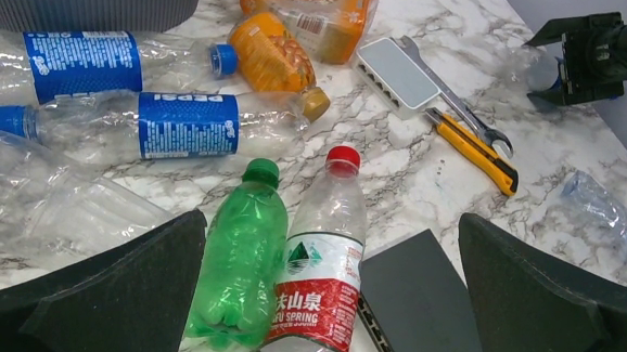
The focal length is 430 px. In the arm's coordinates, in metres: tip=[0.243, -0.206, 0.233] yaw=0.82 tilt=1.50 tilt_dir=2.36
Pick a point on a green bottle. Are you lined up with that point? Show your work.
Green bottle: at (232, 309)
Going straight down, the gripper lands at: (243, 336)
Offset right in the picture ~ -0.012 m
Offset up in the picture ~ 0.012 m
Picture right, in the arm's axes = (cos(yaw), sin(yaw)) = (cos(0.82), sin(0.82)) = (0.682, 0.731)
Picture up, in the arm's axes = (-sin(yaw), cos(yaw)) = (-0.731, 0.682)
Move = offset right * picture right + offset up * picture up = -0.012 * (0.682, 0.731) + 0.012 * (-0.731, 0.682) = (-0.017, -0.001) m
New position = tip + move = (0.243, -0.206) + (-0.017, -0.001) = (0.226, -0.207) m
Length of the move = sqrt((-0.017)**2 + (-0.001)**2) = 0.017 m
Lined up (within 0.02 m)? 0.017 < 0.02, so yes
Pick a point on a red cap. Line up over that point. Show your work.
Red cap: at (345, 153)
Going straight down, the gripper lands at: (243, 336)
Offset right in the picture ~ 0.070 m
Offset up in the picture ~ 0.169 m
Picture right, in the arm's axes = (cos(yaw), sin(yaw)) = (cos(0.82), sin(0.82)) = (0.682, 0.731)
Picture up, in the arm's axes = (-sin(yaw), cos(yaw)) = (-0.731, 0.682)
Move = offset right * picture right + offset up * picture up = 0.070 * (0.682, 0.731) + 0.169 * (-0.731, 0.682) = (-0.076, 0.166) m
New position = tip + move = (0.243, -0.206) + (-0.076, 0.166) = (0.167, -0.040) m
Length of the move = sqrt((-0.076)**2 + 0.166**2) = 0.183 m
Lined up to begin with (within 0.02 m)? 0.183 >= 0.02, so no
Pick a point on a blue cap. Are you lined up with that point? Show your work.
Blue cap: at (222, 54)
Going straight down, the gripper lands at: (243, 336)
Offset right in the picture ~ -0.056 m
Offset up in the picture ~ 0.258 m
Picture right, in the arm's axes = (cos(yaw), sin(yaw)) = (cos(0.82), sin(0.82)) = (0.682, 0.731)
Picture up, in the arm's axes = (-sin(yaw), cos(yaw)) = (-0.731, 0.682)
Move = offset right * picture right + offset up * picture up = -0.056 * (0.682, 0.731) + 0.258 * (-0.731, 0.682) = (-0.227, 0.135) m
New position = tip + move = (0.243, -0.206) + (-0.227, 0.135) = (0.016, -0.071) m
Length of the move = sqrt((-0.227)**2 + 0.135**2) = 0.264 m
Lined up (within 0.02 m)? 0.264 >= 0.02, so no
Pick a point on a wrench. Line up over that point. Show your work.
Wrench: at (493, 137)
Going straight down, the gripper lands at: (243, 336)
Offset right in the picture ~ 0.287 m
Offset up in the picture ~ 0.282 m
Picture right, in the arm's axes = (cos(yaw), sin(yaw)) = (cos(0.82), sin(0.82)) = (0.682, 0.731)
Picture up, in the arm's axes = (-sin(yaw), cos(yaw)) = (-0.731, 0.682)
Move = offset right * picture right + offset up * picture up = 0.287 * (0.682, 0.731) + 0.282 * (-0.731, 0.682) = (-0.010, 0.402) m
New position = tip + move = (0.243, -0.206) + (-0.010, 0.402) = (0.233, 0.196) m
Length of the move = sqrt((-0.010)**2 + 0.402**2) = 0.402 m
Lined up to begin with (within 0.02 m)? 0.402 >= 0.02, so no
